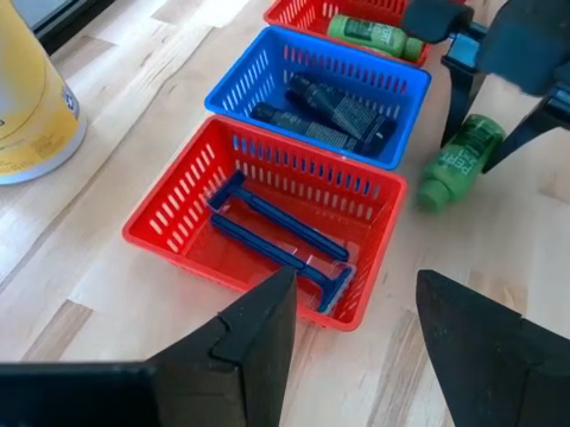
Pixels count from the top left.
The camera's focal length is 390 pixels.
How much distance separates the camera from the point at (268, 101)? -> 38.8 cm
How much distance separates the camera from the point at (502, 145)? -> 30.2 cm
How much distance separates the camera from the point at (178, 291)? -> 30.5 cm
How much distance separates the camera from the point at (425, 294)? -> 9.5 cm
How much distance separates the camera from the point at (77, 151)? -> 37.8 cm
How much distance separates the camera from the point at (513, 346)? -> 5.9 cm
